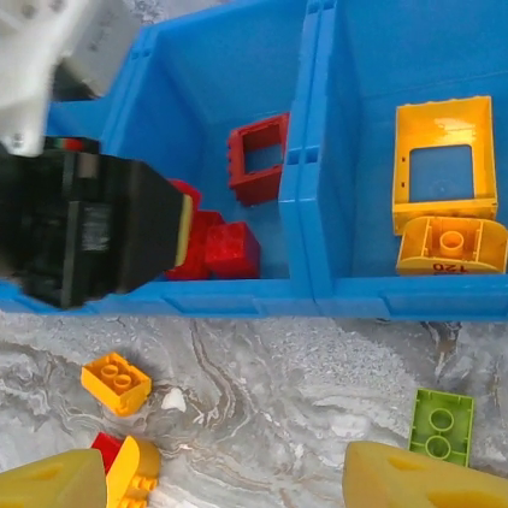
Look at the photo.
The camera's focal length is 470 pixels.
Should you shift left or right to be lined up with the blue bin at <335, 63>?
Answer:
Right.
Please report the up or down distance, in the wrist camera image, between the gripper's pointing line and the blue bin at <335, 63>. I need it in centimeters.
Answer:
7.6 cm up.
how far in front of the tool tip is the blue bin at <335, 63>, along the approach
I need it in centimeters.
Answer:
28.1 cm.
